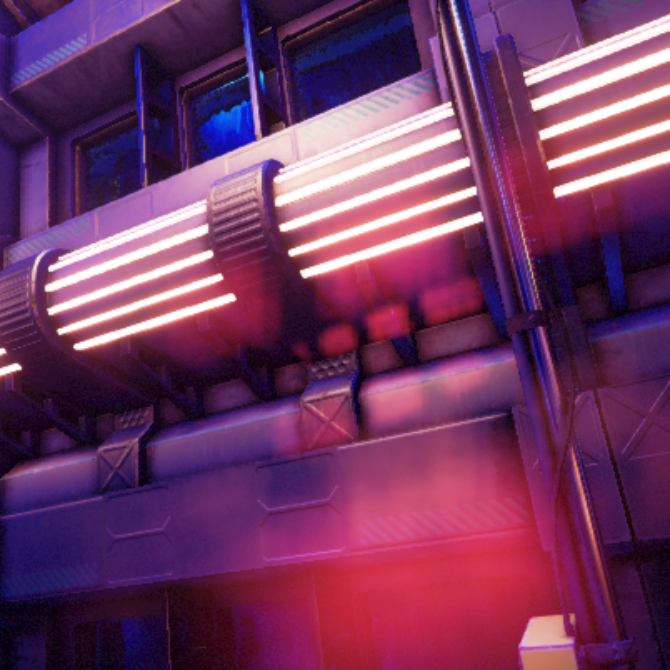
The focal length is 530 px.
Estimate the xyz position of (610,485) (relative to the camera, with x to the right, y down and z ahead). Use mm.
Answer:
(1355, 740, 2449)

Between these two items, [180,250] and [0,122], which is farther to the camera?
[0,122]

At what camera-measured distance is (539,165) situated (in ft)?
8.26

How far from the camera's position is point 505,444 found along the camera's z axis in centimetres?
285

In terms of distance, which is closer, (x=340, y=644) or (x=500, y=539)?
(x=500, y=539)

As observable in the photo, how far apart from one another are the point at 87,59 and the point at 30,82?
68 centimetres

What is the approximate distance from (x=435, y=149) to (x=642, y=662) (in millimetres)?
2985

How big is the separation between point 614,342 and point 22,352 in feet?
12.9

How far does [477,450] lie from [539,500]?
1.45ft

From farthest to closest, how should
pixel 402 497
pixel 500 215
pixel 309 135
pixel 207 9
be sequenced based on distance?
pixel 207 9 → pixel 309 135 → pixel 402 497 → pixel 500 215

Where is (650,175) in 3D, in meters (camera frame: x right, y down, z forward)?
(1.61, -0.81, 2.58)

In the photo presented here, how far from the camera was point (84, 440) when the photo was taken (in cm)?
474

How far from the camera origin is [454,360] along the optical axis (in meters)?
3.49

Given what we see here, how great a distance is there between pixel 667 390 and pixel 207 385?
330 centimetres

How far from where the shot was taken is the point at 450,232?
2963 mm

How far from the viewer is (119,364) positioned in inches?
165

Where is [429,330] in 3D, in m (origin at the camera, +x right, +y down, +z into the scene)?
(0.67, -0.02, 3.68)

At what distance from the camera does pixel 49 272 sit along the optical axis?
4016 millimetres

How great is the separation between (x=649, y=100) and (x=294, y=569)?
10.7ft

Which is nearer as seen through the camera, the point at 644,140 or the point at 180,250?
the point at 644,140

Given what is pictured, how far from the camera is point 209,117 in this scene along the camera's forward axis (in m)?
5.47

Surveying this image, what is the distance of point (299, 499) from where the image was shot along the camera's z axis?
3342mm

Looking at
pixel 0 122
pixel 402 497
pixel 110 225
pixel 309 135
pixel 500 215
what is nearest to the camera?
pixel 500 215
